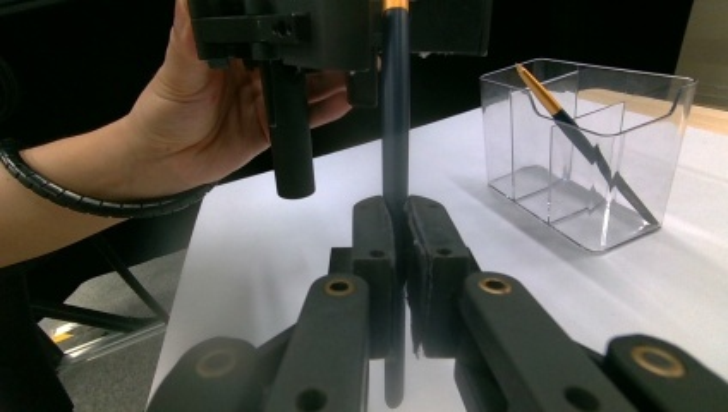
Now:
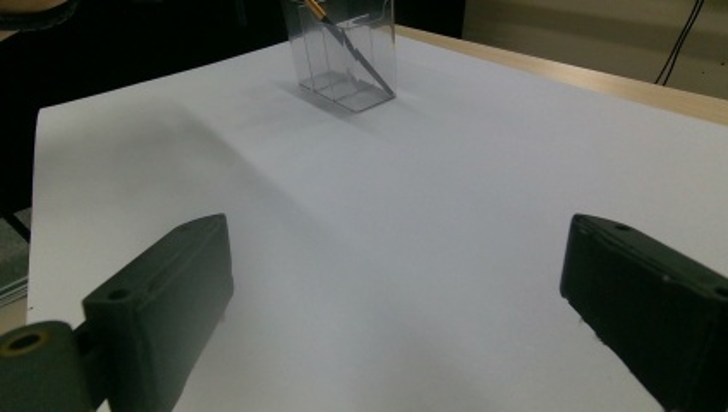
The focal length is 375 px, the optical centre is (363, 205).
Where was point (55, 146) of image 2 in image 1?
[208, 245]
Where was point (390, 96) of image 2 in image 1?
[651, 227]
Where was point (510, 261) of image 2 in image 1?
out of view
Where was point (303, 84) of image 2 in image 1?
[493, 186]
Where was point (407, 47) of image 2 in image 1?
[646, 129]
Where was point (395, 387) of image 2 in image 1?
out of view
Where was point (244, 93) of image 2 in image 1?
[414, 192]
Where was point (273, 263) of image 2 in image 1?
out of view
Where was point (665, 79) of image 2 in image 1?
out of view
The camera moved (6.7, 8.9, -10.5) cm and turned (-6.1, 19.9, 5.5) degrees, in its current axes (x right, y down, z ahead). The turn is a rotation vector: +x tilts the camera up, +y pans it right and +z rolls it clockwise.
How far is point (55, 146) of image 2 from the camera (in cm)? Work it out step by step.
Match in image 1: (208, 245)
Lens distortion: small
Without the rotation = (208, 245) rotated by (6.1, -19.9, -5.5) degrees = (28, 235)
Shift in y = 235 - 146 = 89 px
Pixels from centre = 235 - 205 = 30 px
Depth = (focal length × move down - pixels from centre × move ahead) / shift = (375 × 8.9 - 30 × (-10.5)) / 89 = (3337.5 - (-315)) / 89 = 3652.5 / 89 = 41.0 cm
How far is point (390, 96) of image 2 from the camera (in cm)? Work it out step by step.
Match in image 1: (651, 227)
Lens distortion: small
Without the rotation = (651, 227) rotated by (6.1, -19.9, -5.5) degrees = (482, 169)
Shift in x = 482 - 390 = 92 px
Pixels from centre = 482 - 363 = 119 px
Depth = (focal length × move right - pixels from centre × move ahead) / shift = (375 × 6.7 - 119 × (-10.5)) / 92 = (2512.5 - (-1249.5)) / 92 = 3762 / 92 = 40.9 cm
